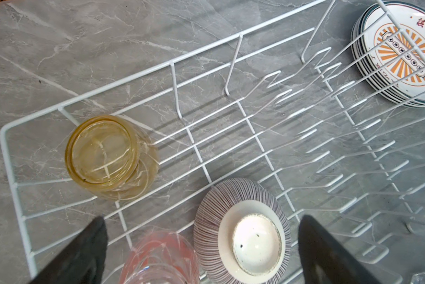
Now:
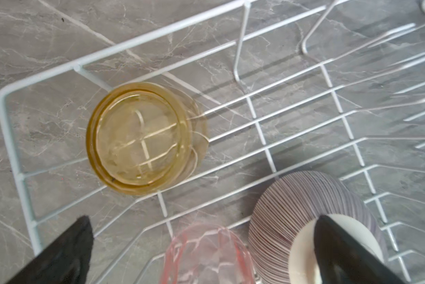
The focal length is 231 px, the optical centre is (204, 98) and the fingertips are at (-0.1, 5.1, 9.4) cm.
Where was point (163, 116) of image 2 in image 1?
[121, 143]
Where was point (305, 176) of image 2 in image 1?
[230, 181]
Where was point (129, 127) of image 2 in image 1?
[95, 156]
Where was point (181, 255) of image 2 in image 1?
[139, 260]
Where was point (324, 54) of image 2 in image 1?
[242, 95]
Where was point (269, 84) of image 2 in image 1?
[202, 118]
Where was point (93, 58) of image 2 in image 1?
[71, 102]
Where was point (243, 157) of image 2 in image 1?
[186, 174]
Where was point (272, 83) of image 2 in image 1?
[204, 117]
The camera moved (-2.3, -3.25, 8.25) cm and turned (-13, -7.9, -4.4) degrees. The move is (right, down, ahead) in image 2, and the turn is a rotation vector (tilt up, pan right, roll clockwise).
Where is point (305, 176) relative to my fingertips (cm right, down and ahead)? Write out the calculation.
In image 1: (230, 181)
Lens distortion: small
Without the rotation = (230, 181) rotated by (13, 7.9, 4.4) degrees = (256, 129)
Parallax in x = 256 - 305 = -49 px
Pixels from centre = 256 - 204 = 52 px
Depth = (focal length * move right - pixels from centre * move ahead) / parallax = (231 * (-2.3) - 52 * 8.25) / (-49) = (-531.3 - 429) / (-49) = -960.3 / (-49) = 19.6 cm
Right of the camera: about 8.6 cm
Down from the camera: about 6.2 cm
From the fingertips = (right, down, depth) - fingertips = (8.6, 6.2, 19.6) - (-0.1, 5.1, 9.4) = (8.7, 1.1, 10.2) cm
Between the fingers? no
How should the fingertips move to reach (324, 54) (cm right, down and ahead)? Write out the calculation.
In image 1: (242, 95)
Lens distortion: small
Without the rotation = (242, 95) rotated by (13, 7.9, 4.4) degrees = (280, 45)
Parallax in x = 280 - 324 = -44 px
Pixels from centre = 280 - 204 = 76 px
Depth = (focal length * move right - pixels from centre * move ahead) / parallax = (231 * (-2.3) - 76 * 8.25) / (-44) = (-531.3 - 627) / (-44) = -1158.3 / (-44) = 26.3 cm
Right of the camera: about 13.7 cm
Down from the camera: about -4.6 cm
From the fingertips = (right, down, depth) - fingertips = (13.7, -4.6, 26.3) - (-0.1, 5.1, 9.4) = (13.8, -9.7, 16.9) cm
Between the fingers? no
